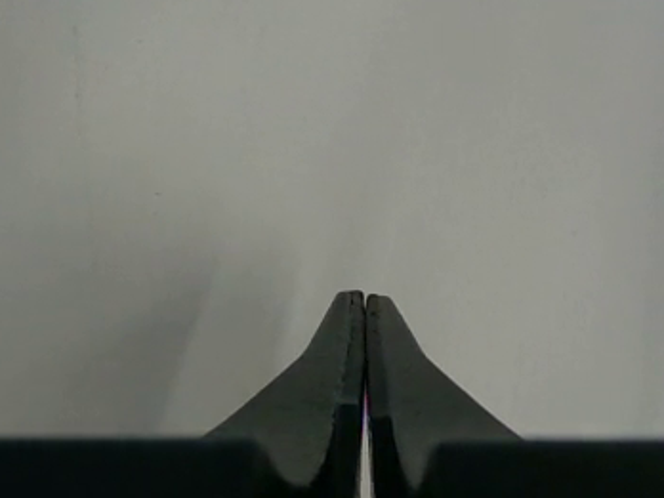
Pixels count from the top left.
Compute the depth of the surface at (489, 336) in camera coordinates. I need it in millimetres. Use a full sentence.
The camera is separated from the surface at (489, 336) by 228 millimetres.
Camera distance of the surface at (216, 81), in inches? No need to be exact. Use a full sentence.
The surface at (216, 81) appears at a camera distance of 8 inches.
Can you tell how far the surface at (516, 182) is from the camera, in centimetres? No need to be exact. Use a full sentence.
The surface at (516, 182) sits 25 centimetres from the camera.
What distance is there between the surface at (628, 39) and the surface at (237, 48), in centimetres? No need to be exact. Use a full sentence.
In the real scene, the surface at (628, 39) and the surface at (237, 48) are separated by 18 centimetres, point to point.
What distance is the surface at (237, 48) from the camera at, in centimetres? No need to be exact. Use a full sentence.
The camera is separated from the surface at (237, 48) by 20 centimetres.
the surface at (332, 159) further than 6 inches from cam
Yes.
